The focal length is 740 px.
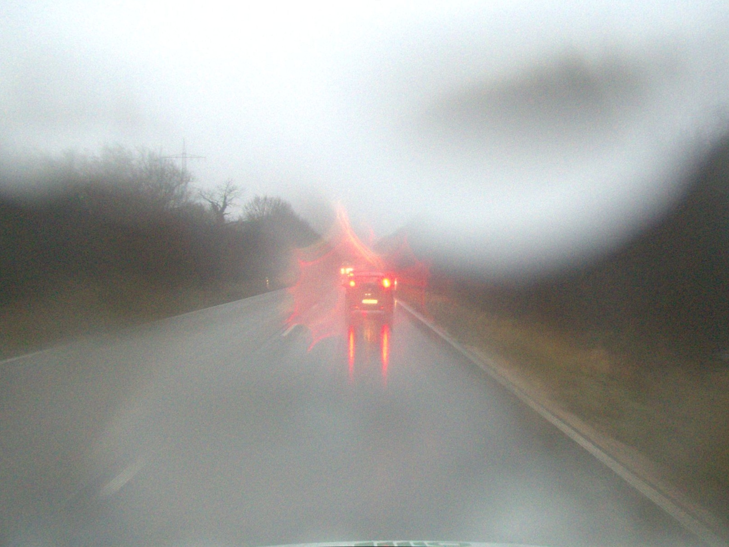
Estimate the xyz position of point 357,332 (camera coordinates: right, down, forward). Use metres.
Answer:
(-0.22, 1.86, 24.15)

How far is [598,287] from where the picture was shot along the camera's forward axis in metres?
22.7

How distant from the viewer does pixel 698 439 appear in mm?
6507

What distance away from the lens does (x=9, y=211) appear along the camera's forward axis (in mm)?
20463

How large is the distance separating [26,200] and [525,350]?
1682 cm

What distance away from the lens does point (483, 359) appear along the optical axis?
13.4 metres

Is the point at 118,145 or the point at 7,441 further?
the point at 118,145

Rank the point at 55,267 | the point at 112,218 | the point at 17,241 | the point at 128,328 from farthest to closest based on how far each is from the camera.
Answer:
the point at 112,218
the point at 55,267
the point at 17,241
the point at 128,328

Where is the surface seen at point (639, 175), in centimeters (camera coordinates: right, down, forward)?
(602, -204, 1604)

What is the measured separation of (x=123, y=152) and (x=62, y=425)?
27203 millimetres

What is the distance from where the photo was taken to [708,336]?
55.2ft

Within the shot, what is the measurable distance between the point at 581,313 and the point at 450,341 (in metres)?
8.37

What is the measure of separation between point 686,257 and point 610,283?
231 inches

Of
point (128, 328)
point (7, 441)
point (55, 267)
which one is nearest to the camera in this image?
point (7, 441)

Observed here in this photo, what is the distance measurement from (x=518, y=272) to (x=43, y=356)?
72.1 feet

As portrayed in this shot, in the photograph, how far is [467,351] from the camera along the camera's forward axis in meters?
14.1

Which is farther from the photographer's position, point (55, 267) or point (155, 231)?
point (155, 231)

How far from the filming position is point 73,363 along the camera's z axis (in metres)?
11.6

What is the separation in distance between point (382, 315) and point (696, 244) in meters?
10.4

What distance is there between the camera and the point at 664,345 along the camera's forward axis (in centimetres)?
1681

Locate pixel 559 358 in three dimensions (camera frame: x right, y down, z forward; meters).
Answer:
(3.45, 1.43, 13.00)

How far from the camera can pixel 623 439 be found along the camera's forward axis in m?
7.04

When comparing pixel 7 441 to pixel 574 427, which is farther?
pixel 574 427
